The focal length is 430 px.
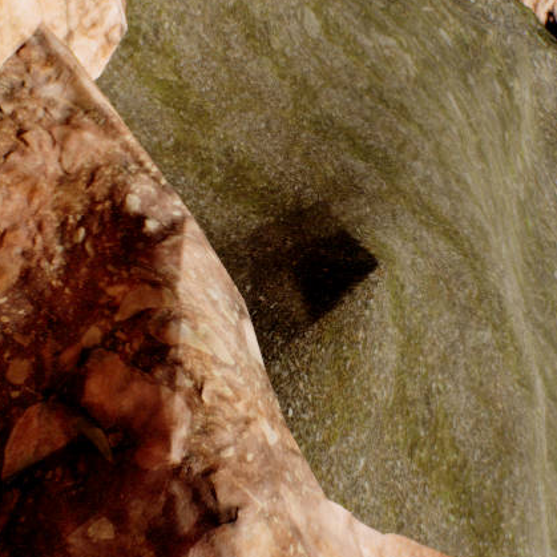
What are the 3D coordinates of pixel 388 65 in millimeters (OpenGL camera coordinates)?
(3680, 7081, -13865)

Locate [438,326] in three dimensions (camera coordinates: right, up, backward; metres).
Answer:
(3.08, -0.91, -8.14)

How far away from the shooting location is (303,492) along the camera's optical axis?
5081mm

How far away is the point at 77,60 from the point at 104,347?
185 inches

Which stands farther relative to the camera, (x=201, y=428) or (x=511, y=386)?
(x=511, y=386)

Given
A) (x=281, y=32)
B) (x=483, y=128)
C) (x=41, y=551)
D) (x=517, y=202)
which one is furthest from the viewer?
(x=517, y=202)

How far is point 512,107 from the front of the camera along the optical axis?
2431 cm

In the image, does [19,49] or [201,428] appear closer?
[201,428]

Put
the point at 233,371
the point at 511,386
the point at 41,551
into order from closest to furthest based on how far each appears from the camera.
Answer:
the point at 41,551
the point at 233,371
the point at 511,386

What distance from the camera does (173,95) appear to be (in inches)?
338

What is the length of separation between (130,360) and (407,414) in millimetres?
4888

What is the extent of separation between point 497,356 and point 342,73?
8726 mm

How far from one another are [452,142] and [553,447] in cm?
991

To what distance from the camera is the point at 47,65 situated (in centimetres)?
580

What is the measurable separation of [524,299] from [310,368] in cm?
1477

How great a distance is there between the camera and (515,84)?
2575 centimetres

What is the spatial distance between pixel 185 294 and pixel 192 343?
0.62m

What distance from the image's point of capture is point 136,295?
485cm

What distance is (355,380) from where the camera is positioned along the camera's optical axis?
6291mm

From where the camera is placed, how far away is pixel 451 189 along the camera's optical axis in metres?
11.2

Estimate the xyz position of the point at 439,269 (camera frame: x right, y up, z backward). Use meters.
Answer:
(3.36, 0.20, -8.77)

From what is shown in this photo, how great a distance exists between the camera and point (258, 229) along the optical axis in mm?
7602

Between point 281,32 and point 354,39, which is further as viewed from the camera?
point 354,39
